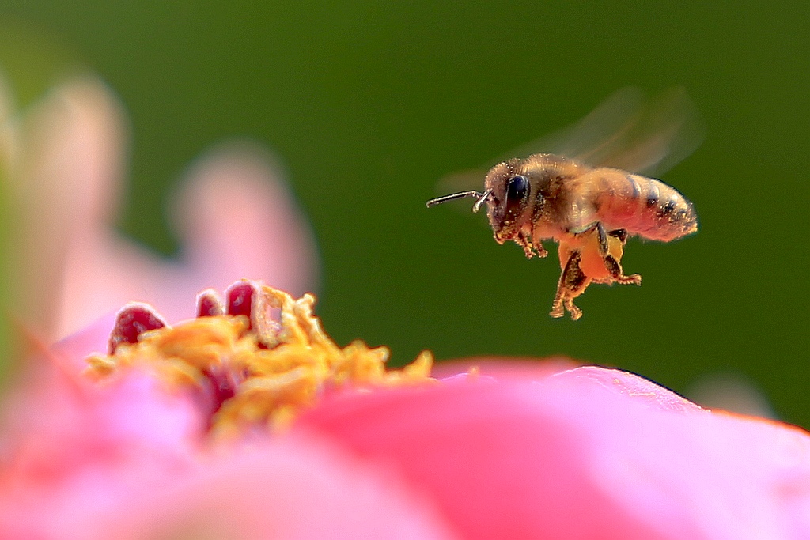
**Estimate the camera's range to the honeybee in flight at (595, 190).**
That's 106 millimeters.

